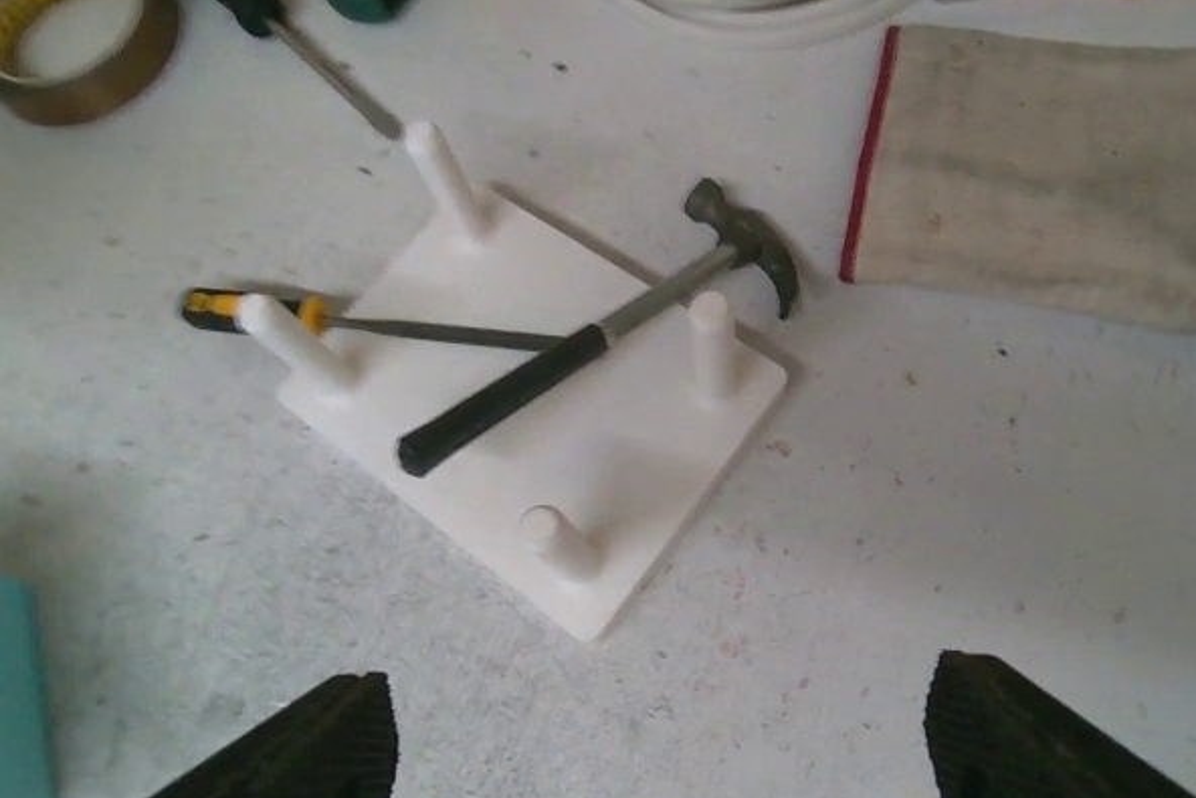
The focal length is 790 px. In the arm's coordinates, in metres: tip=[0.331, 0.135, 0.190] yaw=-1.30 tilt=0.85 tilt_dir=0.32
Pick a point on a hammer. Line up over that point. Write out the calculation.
Hammer: at (748, 239)
Where the gripper would land: (688, 726)
Error right in the picture ≈ 0.028 m
Error up in the picture ≈ 0.179 m
Picture right, in the arm's axes = (cos(yaw), sin(yaw)) = (cos(-1.30), sin(-1.30)) = (0.267, -0.964)
Picture up, in the arm's axes = (-sin(yaw), cos(yaw)) = (0.964, 0.267)
Move = error right · picture right + error up · picture up = 0.028 · (0.267, -0.964) + 0.179 · (0.964, 0.267) = (0.180, 0.021) m
Target = tip + move = (0.331, 0.135) + (0.180, 0.021) = (0.511, 0.156) m
Distance to move = √(0.180² + 0.021²) = 0.181 m
Lined up before moving (within 0.02 m)? 0.181 ≥ 0.02, so no
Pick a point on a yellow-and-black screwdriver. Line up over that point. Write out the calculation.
Yellow-and-black screwdriver: at (209, 310)
Where the gripper would land: (688, 726)
Error right in the picture ≈ -0.184 m
Error up in the picture ≈ 0.152 m
Picture right, in the arm's axes = (cos(yaw), sin(yaw)) = (cos(-1.30), sin(-1.30)) = (0.267, -0.964)
Picture up, in the arm's axes = (-sin(yaw), cos(yaw)) = (0.964, 0.267)
Move = error right · picture right + error up · picture up = -0.184 · (0.267, -0.964) + 0.152 · (0.964, 0.267) = (0.097, 0.218) m
Target = tip + move = (0.331, 0.135) + (0.097, 0.218) = (0.428, 0.353) m
Distance to move = √(0.097² + 0.218²) = 0.239 m
Lined up before moving (within 0.02 m)? 0.239 ≥ 0.02, so no
